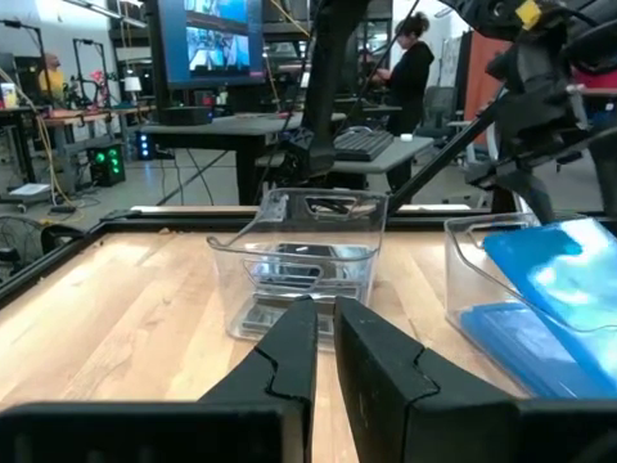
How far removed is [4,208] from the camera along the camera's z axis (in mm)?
3509

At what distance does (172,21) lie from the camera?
1.105m

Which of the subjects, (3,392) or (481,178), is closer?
(3,392)

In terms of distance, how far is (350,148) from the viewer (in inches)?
42.25

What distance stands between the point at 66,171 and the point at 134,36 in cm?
191.6

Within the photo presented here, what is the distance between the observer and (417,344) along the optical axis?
0.256 ft

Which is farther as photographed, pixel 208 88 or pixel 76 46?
pixel 76 46

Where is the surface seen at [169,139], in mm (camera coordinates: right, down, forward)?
(-413, -271, 1207)

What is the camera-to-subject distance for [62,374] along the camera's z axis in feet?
1.248

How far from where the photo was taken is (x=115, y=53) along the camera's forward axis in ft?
15.394

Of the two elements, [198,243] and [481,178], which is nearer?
[481,178]

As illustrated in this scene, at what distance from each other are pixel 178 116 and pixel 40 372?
37.77 inches

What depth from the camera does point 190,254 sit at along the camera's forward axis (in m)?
0.669

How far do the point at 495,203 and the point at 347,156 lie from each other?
1.347 feet

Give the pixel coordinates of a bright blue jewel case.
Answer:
(589,290)

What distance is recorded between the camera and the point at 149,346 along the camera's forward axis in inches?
16.71

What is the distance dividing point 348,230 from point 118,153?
432.5 cm

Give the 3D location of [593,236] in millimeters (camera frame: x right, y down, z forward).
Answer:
(245, 4, 373)
